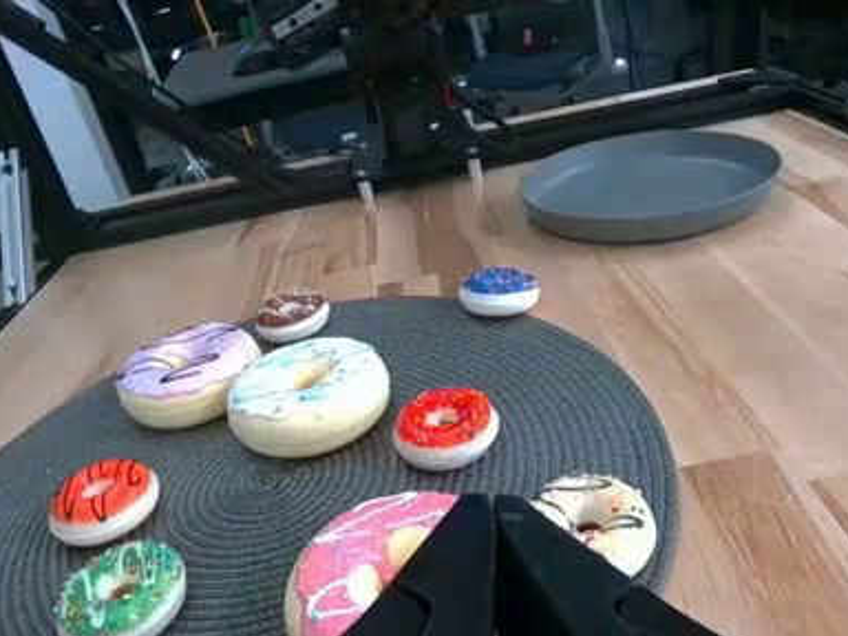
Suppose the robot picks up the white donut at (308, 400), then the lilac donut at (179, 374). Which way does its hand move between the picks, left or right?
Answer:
left
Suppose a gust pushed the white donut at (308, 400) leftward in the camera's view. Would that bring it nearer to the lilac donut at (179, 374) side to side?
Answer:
yes
